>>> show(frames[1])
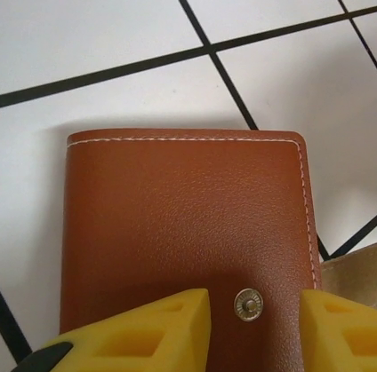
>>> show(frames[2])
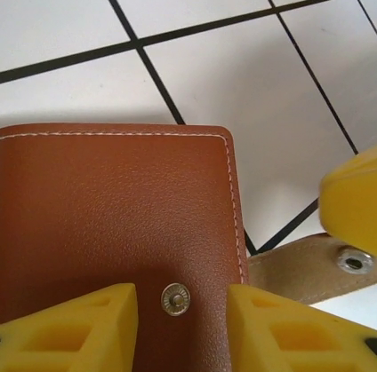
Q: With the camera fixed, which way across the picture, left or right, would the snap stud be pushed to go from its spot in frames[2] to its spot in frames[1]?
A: right
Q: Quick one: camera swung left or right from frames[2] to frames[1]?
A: left
